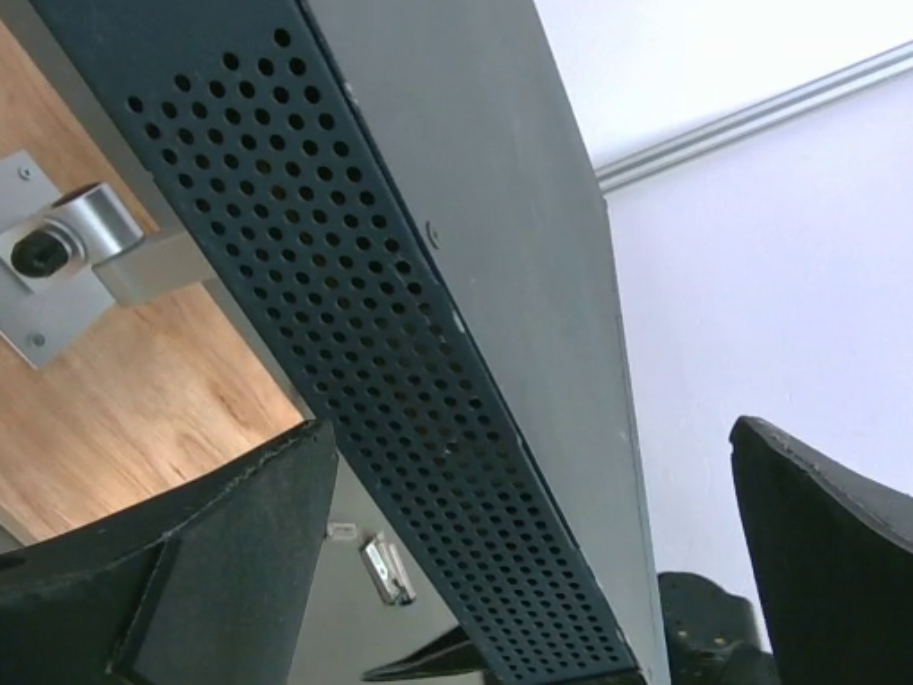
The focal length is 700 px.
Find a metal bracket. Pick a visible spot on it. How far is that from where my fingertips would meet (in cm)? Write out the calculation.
Where the fingertips would meet: at (530, 433), depth ~ 14.9 cm
Metal bracket: at (36, 257), depth ~ 35.9 cm
Forward = object depth - fingertip depth = 35.9 - 14.9 = 21.0 cm
Right of the fingertips ~ -25.4 cm
Down from the fingertips ~ -6.4 cm
Straight-line distance = sqrt(forward**2 + right**2 + down**2) = sqrt(21.0**2 + (-25.4)**2 + (-6.4)**2) = 33.6 cm
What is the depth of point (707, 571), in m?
0.904
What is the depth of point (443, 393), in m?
0.153
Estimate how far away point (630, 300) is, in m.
0.991
